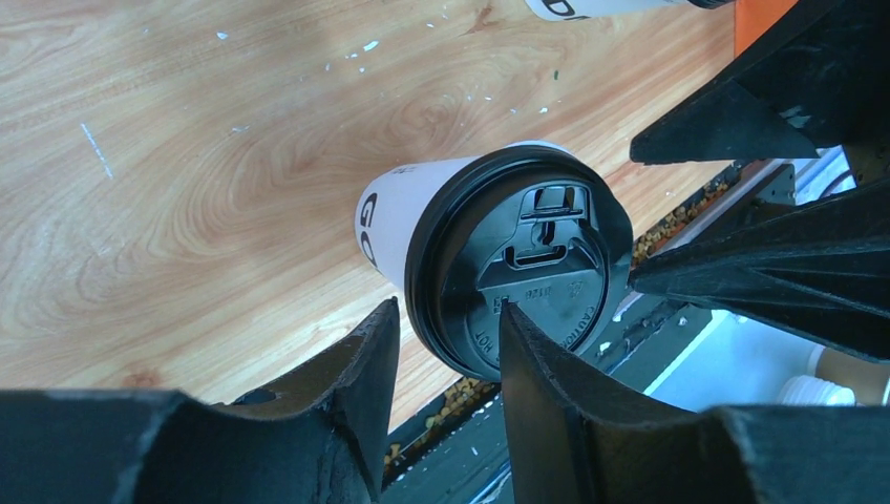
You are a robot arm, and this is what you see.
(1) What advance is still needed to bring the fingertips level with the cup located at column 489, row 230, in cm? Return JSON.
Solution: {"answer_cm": 1.4}
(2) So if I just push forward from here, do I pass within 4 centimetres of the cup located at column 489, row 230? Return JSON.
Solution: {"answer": true}
